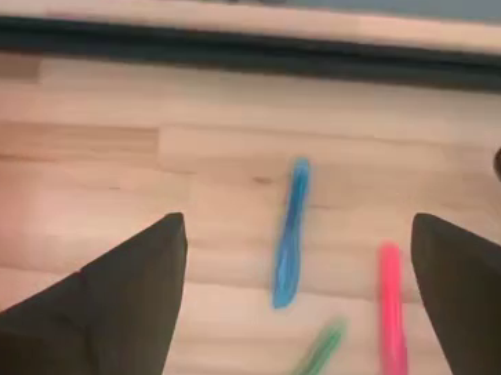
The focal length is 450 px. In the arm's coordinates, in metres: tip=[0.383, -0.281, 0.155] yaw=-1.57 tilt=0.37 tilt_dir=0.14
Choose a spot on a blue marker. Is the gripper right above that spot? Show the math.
Blue marker: at (286, 277)
Spot straight below the gripper: (291, 189)
Offset right in the picture ≈ -0.002 m
Offset up in the picture ≈ -0.053 m
Picture right, in the arm's axes = (cos(yaw), sin(yaw)) = (cos(-1.57), sin(-1.57)) = (0.001, -1.000)
Picture up, in the arm's axes = (-sin(yaw), cos(yaw)) = (1.000, 0.001)
Move = offset right · picture right + offset up · picture up = -0.002 · (0.001, -1.000) + (-0.053) · (1.000, 0.001) = (-0.053, 0.002) m
New position = tip + move = (0.383, -0.281) + (-0.053, 0.002) = (0.330, -0.279) m
Distance to move = √((-0.053)² + 0.002²) = 0.053 m
Lined up (within 0.02 m)? 0.053 ≥ 0.02, so no
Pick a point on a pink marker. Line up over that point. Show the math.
Pink marker: at (394, 349)
Spot straight below the gripper: (291, 189)
Offset right in the picture ≈ 0.062 m
Offset up in the picture ≈ -0.096 m
Picture right, in the arm's axes = (cos(yaw), sin(yaw)) = (cos(-1.57), sin(-1.57)) = (0.001, -1.000)
Picture up, in the arm's axes = (-sin(yaw), cos(yaw)) = (1.000, 0.001)
Move = offset right · picture right + offset up · picture up = 0.062 · (0.001, -1.000) + (-0.096) · (1.000, 0.001) = (-0.096, -0.062) m
New position = tip + move = (0.383, -0.281) + (-0.096, -0.062) = (0.287, -0.343) m
Distance to move = √((-0.096)² + (-0.062)²) = 0.114 m
Lined up before the move (within 0.02 m)? 0.114 ≥ 0.02, so no
